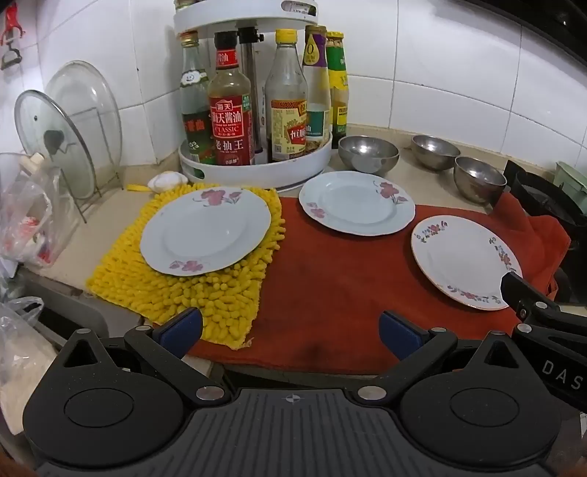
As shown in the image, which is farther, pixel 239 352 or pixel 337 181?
pixel 337 181

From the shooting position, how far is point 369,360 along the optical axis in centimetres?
23.0

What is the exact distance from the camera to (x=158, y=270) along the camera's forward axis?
287 millimetres

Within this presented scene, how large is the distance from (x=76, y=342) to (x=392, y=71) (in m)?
0.691

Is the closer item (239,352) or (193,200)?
(239,352)

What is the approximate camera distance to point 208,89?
1.087 ft

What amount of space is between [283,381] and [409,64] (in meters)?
0.661

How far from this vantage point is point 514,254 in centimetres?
31.1

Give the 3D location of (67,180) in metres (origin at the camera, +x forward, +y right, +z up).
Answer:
(0.358, -0.405, 0.124)

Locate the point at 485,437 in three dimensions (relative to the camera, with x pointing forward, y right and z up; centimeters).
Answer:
(3.6, 4.0, -4.0)

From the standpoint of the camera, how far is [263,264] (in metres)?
0.314

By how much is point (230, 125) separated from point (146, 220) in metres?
0.190

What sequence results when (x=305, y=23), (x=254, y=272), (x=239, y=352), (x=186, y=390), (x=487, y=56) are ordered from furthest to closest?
(x=487, y=56)
(x=305, y=23)
(x=254, y=272)
(x=239, y=352)
(x=186, y=390)

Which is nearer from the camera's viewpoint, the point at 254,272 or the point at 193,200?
the point at 254,272

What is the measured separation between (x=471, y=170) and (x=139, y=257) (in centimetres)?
59.7

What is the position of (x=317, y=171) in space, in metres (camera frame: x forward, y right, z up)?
(0.466, 0.043, 0.136)

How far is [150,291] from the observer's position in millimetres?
276

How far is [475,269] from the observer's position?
29.9cm

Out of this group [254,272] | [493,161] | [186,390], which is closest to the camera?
[186,390]

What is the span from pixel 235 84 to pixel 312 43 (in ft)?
0.485

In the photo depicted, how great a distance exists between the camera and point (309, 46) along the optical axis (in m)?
0.352

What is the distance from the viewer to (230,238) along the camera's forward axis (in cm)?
33.8

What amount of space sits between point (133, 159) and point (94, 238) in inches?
7.48
